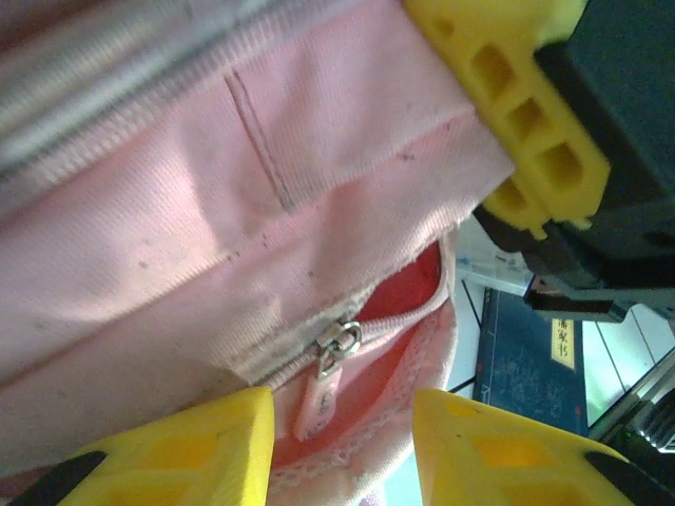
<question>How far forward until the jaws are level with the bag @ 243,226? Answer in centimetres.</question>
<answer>1.0cm</answer>
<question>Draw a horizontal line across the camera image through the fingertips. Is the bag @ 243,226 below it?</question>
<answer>no</answer>
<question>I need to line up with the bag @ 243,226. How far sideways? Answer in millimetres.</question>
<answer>20mm left</answer>
